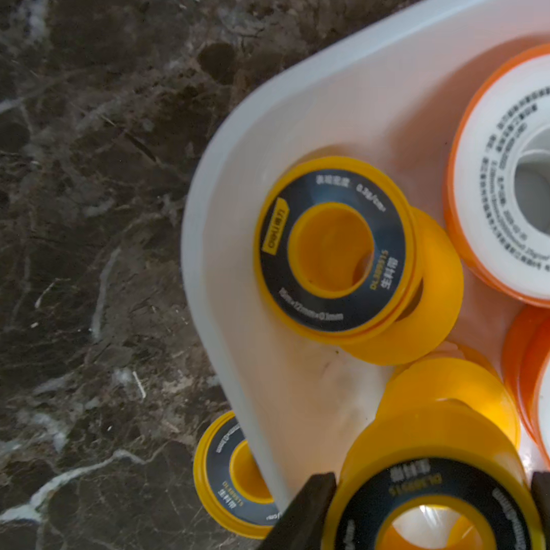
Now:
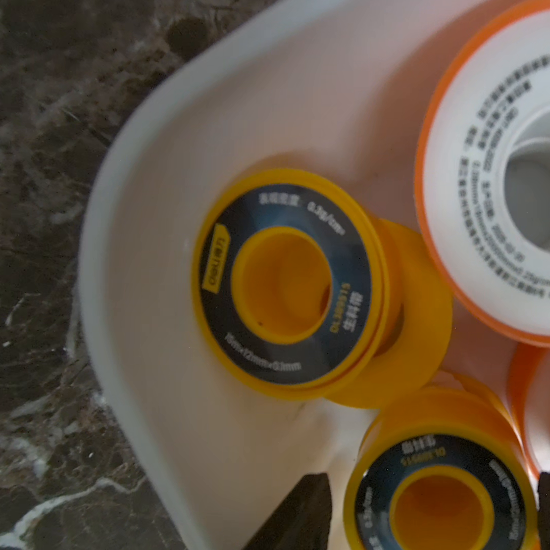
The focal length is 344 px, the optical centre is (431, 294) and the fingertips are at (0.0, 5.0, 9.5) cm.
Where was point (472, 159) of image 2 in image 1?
[491, 159]
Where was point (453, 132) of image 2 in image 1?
[478, 137]
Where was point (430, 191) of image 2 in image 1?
[458, 181]
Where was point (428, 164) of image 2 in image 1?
[458, 159]
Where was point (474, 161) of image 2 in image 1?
[493, 160]
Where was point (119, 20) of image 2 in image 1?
[157, 42]
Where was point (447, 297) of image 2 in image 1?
[459, 272]
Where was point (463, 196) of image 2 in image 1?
[483, 186]
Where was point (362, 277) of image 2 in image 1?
[398, 246]
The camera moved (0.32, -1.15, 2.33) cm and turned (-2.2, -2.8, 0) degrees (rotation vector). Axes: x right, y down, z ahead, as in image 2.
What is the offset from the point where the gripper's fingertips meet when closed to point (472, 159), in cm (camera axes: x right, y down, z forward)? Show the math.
Same point in image 1: (491, 159)
Lens distortion: small, but non-square pixels can throw off triangulation
Depth by eye: about 7.7 cm
Right of the camera: about 0.9 cm
Down from the camera: about -2.8 cm
From the fingertips = (right, down, depth) - fingertips = (0.9, -2.8, 7.7) - (0.0, 5.0, 9.5) = (0.9, -7.8, -1.8) cm
Between the fingers? no
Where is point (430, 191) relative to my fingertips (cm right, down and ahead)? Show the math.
Same point in image 1: (458, 181)
Lens distortion: small, but non-square pixels can throw off triangulation
Depth by eye: about 7.8 cm
Right of the camera = (x - centre x) * depth / focal length = (430 - 431) * 7.8 / 344 = 0.0 cm
Down from the camera = (y - centre y) * depth / focal length = (191 - 294) * 7.8 / 344 = -2.3 cm
From the fingertips = (right, down, depth) - fingertips = (0.0, -2.3, 7.8) - (0.0, 5.0, 9.5) = (0.0, -7.3, -1.7) cm
Between the fingers? no
